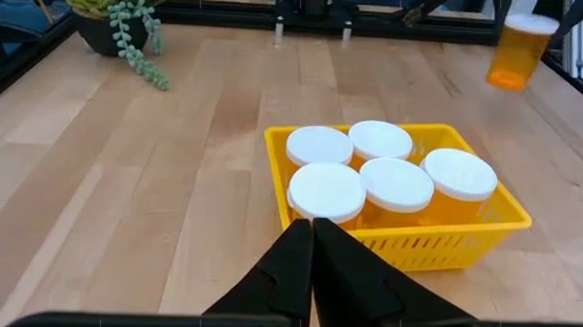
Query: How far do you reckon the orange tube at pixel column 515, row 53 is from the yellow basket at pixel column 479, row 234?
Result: They're about 0.25 m apart.
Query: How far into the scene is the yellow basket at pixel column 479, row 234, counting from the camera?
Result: 0.24 m, roughly.
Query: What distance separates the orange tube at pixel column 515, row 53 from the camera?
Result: The orange tube at pixel column 515, row 53 sits about 0.41 m away.
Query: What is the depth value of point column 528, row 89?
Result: That's 0.54 m.
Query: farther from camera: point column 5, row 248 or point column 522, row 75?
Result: Point column 522, row 75 is the farther one.
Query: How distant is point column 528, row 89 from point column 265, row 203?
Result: That's roughly 0.42 m.
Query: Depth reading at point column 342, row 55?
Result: About 0.58 m.
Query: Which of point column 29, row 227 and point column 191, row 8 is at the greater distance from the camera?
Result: It would be point column 191, row 8.
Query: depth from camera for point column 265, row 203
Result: Estimated at 0.32 m.
